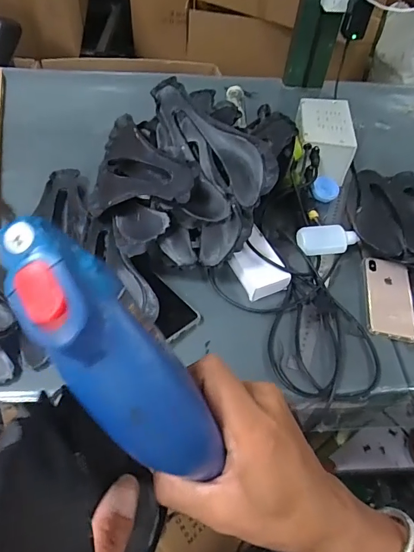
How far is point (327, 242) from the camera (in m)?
0.641
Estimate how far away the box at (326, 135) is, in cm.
76.3
